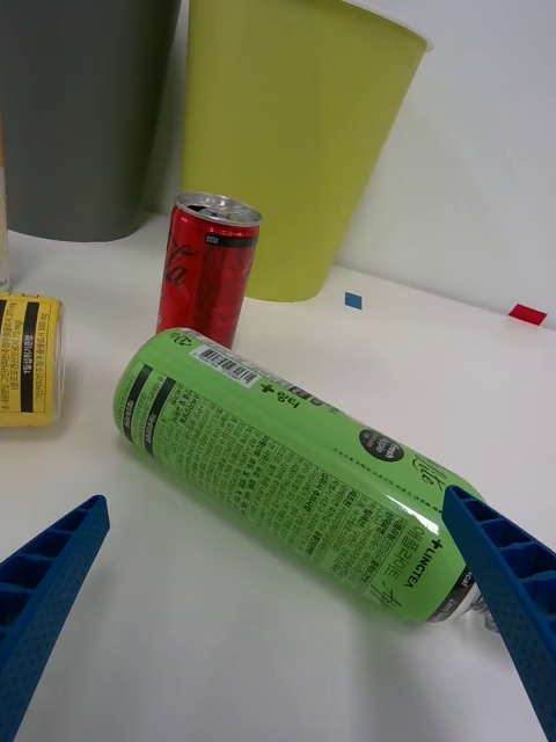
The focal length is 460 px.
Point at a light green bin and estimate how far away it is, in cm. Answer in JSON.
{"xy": [289, 139], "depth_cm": 34.5}
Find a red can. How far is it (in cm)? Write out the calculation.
Location: (209, 278)
Edges: (165, 258), (248, 277)
Size in pixels = sqrt((248 - 165)^2 + (277 - 258)^2) = 85 px
Actual size ≈ 5.0 cm
Depth = focal length * actual size / size in pixels = 460 * 5.0 / 85 = 27.1 cm
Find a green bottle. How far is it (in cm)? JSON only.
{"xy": [289, 464], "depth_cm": 17.9}
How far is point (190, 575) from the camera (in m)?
0.186
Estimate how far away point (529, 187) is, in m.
0.510
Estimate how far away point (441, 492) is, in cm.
17.2
